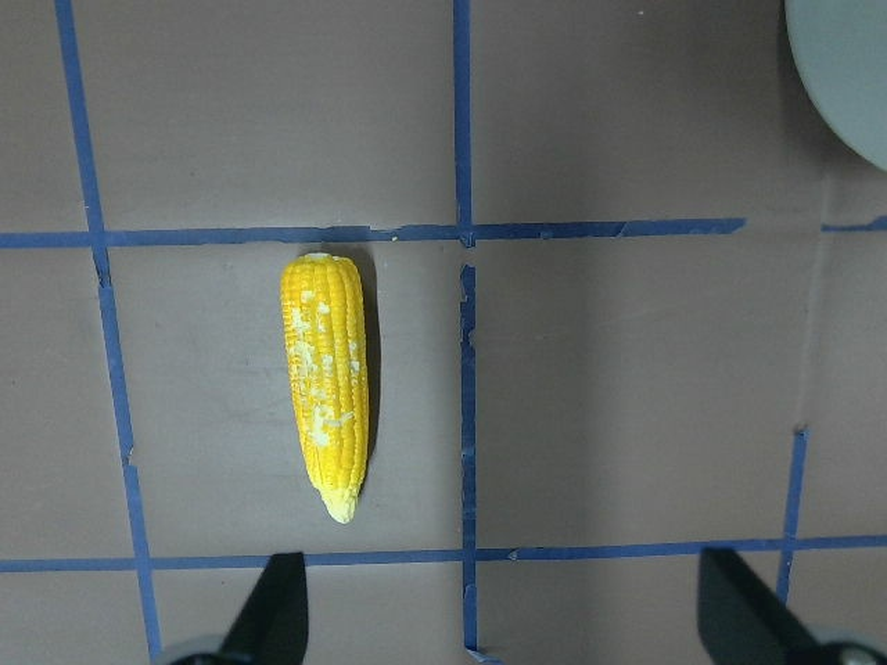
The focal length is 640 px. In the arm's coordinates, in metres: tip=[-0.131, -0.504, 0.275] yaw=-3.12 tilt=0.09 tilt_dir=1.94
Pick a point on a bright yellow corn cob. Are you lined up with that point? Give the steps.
Bright yellow corn cob: at (322, 297)
Where the gripper would land: (455, 338)
Offset right in the image ~ -0.080 m
Offset up in the image ~ 0.039 m
Image right, in the arm's axes = (cos(yaw), sin(yaw)) = (cos(-3.12), sin(-3.12)) = (-1.000, -0.022)
Image up, in the arm's axes = (-sin(yaw), cos(yaw)) = (0.022, -1.000)
Move = offset right * image right + offset up * image up = -0.080 * (-1.000, -0.022) + 0.039 * (0.022, -1.000) = (0.081, -0.037) m
New position = tip + move = (-0.131, -0.504) + (0.081, -0.037) = (-0.050, -0.541) m
Length of the move = sqrt(0.081**2 + (-0.037)**2) = 0.089 m
Lined up (within 0.02 m)? 0.089 >= 0.02, so no
